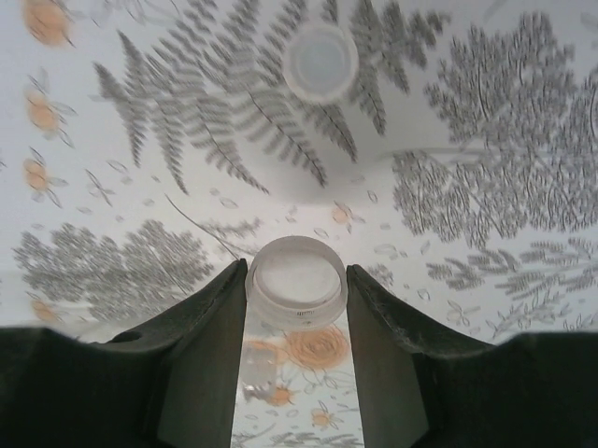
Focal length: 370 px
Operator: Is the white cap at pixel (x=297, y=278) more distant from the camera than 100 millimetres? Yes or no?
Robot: Yes.
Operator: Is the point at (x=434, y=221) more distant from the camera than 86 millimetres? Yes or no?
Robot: Yes.
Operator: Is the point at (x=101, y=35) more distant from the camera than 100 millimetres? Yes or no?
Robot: Yes.
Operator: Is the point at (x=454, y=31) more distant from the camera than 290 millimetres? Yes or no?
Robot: No.
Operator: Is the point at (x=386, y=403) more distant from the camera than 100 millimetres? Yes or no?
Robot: No.
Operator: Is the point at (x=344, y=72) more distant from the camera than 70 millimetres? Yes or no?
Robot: Yes.
